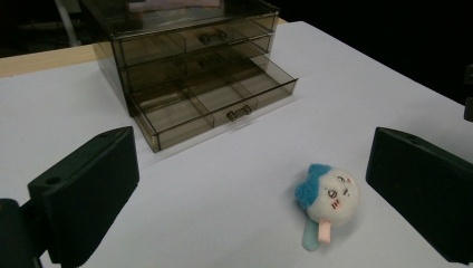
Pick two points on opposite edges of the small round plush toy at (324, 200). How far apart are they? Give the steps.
Actual size: about 7.2 cm
Edge pixels: (305, 232), (343, 170)
Size in pixels = sqrt((343 - 305)^2 + (232 - 170)^2) = 73 px
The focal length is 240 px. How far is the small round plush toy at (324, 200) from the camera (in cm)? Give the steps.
Distance = focal length * actual size / size in pixels = 240 * 7.2 / 73 = 23.7 cm
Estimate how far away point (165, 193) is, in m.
0.238
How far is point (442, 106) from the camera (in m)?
0.415
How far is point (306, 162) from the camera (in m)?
0.289
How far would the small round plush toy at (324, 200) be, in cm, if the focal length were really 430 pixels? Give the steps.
Distance = focal length * actual size / size in pixels = 430 * 7.2 / 73 = 42.4 cm
